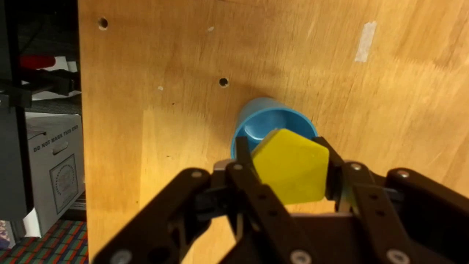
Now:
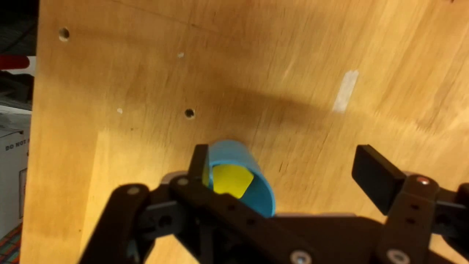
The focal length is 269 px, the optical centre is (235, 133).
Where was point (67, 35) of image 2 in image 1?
[105, 24]
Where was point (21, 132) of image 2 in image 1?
[44, 133]
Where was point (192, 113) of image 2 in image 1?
[226, 82]
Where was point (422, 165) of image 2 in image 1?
[442, 102]
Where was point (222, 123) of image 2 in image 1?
[255, 87]
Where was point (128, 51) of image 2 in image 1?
[162, 31]
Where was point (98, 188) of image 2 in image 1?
[149, 162]
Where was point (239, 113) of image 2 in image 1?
[269, 76]
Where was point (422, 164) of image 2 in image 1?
[442, 100]
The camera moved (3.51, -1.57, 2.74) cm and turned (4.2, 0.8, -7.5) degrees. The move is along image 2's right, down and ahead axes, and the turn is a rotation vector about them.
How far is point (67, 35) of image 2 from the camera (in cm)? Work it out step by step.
Same point in image 1: (105, 24)
Lens distortion: small
Without the rotation = (105, 24) rotated by (-4.2, -0.8, 7.5) degrees = (118, 30)
Disparity in x = 118 - 67 = 51 px
Pixels from centre = 118 - 235 = -117 px
Depth = (focal length × move right - pixels from centre × move ahead) / disparity = (269 × 3.51 - (-117) × 2.74) / 51 = (944.19 - (-320.58)) / 51 = 1264.77 / 51 = 24.8 cm
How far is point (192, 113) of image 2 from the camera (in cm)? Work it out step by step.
Same point in image 1: (226, 82)
Lens distortion: small
Without the rotation = (226, 82) rotated by (-4.2, -0.8, 7.5) degrees = (228, 101)
Disparity in x = 228 - 192 = 36 px
Pixels from centre = 228 - 235 = -7 px
Depth = (focal length × move right - pixels from centre × move ahead) / disparity = (269 × 3.51 - (-7) × 2.74) / 36 = (944.19 - (-19.18)) / 36 = 963.37 / 36 = 26.8 cm
